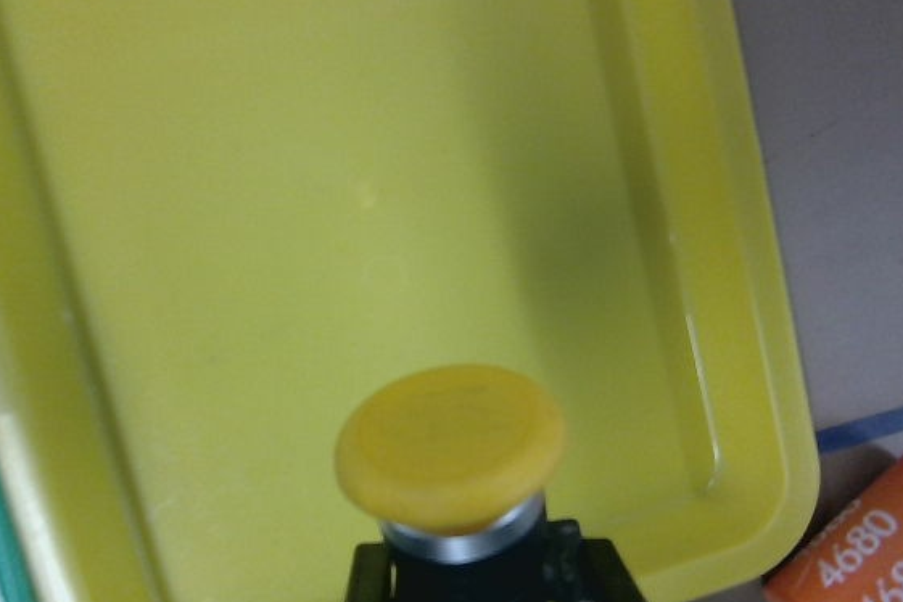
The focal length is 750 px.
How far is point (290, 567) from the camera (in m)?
0.274
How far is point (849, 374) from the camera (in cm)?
29.7
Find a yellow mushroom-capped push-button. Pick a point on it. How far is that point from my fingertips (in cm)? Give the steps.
Where the fingertips would meet: at (483, 586), depth ≈ 16.0 cm
Yellow mushroom-capped push-button: at (451, 445), depth ≈ 13.5 cm
Forward = object depth - fingertip depth = 13.5 - 16.0 = -2.5 cm
Right of the fingertips ≈ -0.8 cm
Down from the fingertips ≈ -3.5 cm
Straight-line distance = √(forward² + right² + down²) = √((-2.5)² + (-0.8)² + (-3.5)²) = 4.4 cm
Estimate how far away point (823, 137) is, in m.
0.287
